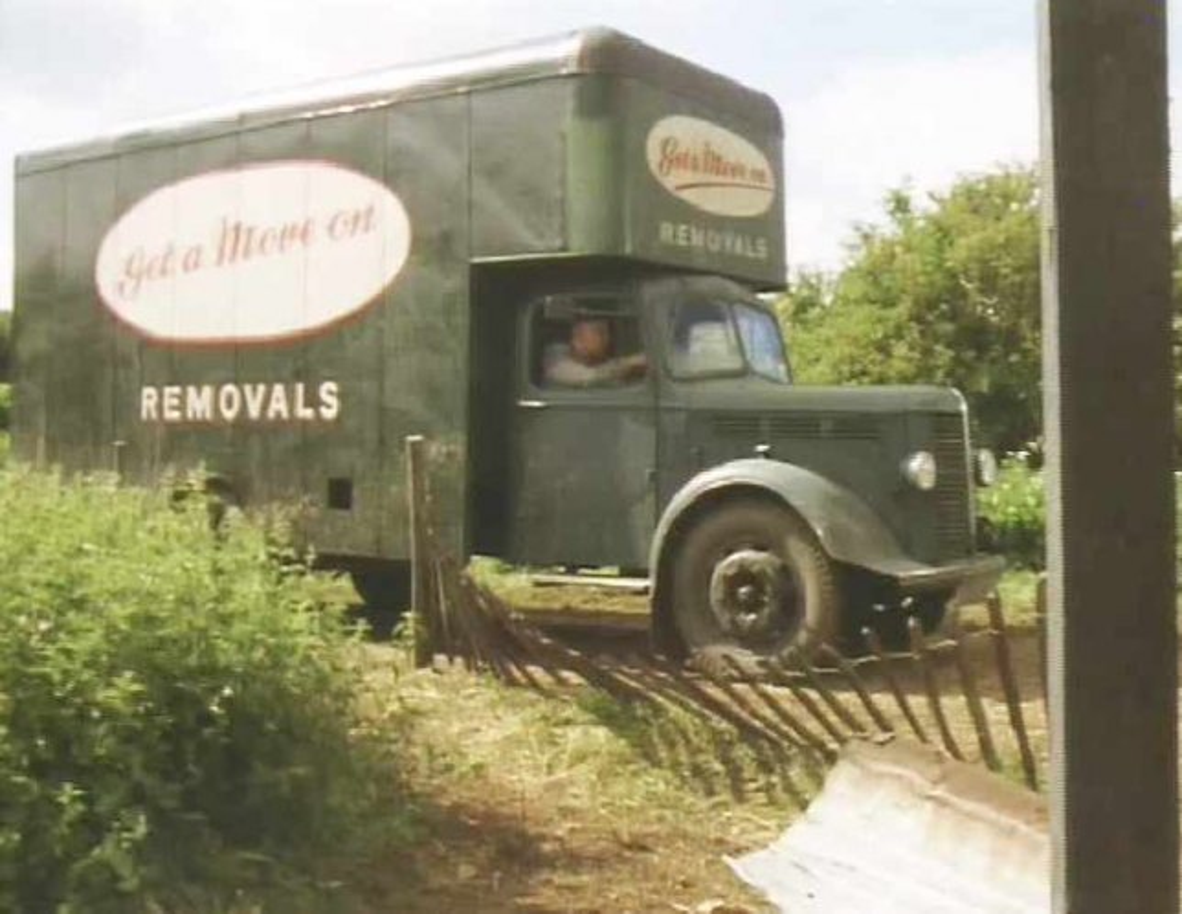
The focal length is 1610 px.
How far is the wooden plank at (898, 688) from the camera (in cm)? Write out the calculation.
Edges: (870, 633), (921, 742)
Actual size: about 39.9 cm
Apparent size = sqrt((921 - 870)^2 + (742 - 633)^2) = 120 px
Distance = focal length * actual size / apparent size = 1610 * 39.9 / 120 = 535.3 cm
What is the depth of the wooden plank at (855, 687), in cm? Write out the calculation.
Edges: (831, 649), (892, 731)
Actual size: about 34.0 cm
Apparent size = sqrt((892 - 831)^2 + (731 - 649)^2) = 102 px
Distance = focal length * actual size / apparent size = 1610 * 34.0 / 102 = 536.7 cm
